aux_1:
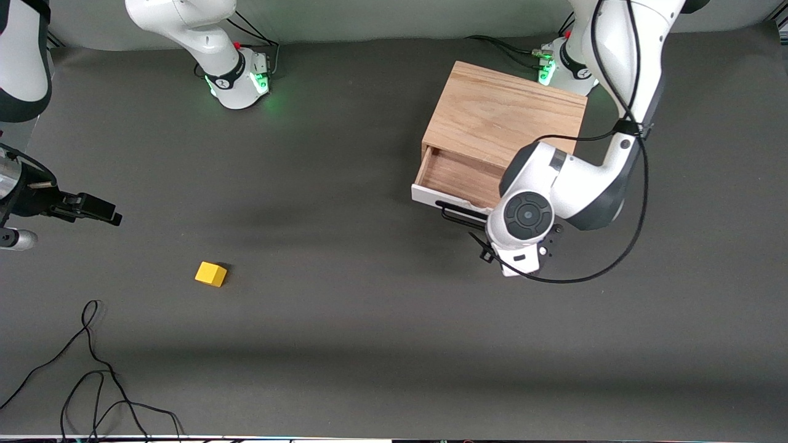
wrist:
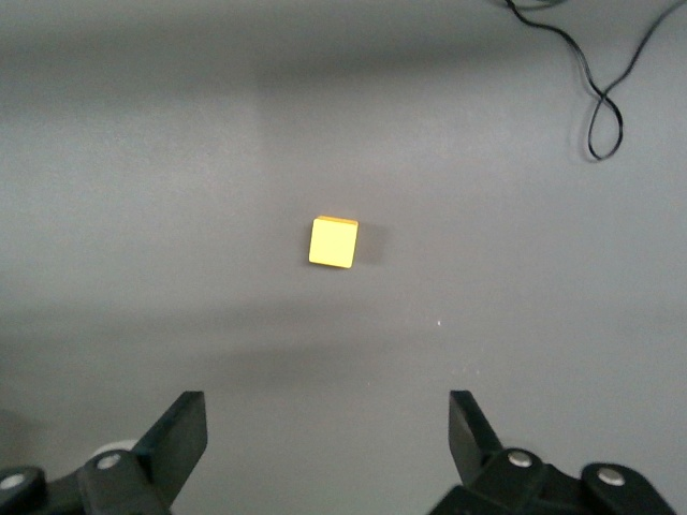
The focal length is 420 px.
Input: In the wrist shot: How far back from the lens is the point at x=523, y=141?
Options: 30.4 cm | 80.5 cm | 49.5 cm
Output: 49.5 cm
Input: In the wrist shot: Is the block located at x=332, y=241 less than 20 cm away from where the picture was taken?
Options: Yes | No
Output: No
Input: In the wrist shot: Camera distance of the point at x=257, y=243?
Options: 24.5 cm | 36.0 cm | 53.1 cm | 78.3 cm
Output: 53.1 cm
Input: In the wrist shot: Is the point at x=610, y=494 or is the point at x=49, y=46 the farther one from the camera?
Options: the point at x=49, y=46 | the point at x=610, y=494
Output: the point at x=49, y=46
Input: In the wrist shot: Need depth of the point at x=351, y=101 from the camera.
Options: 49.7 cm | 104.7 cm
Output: 49.7 cm
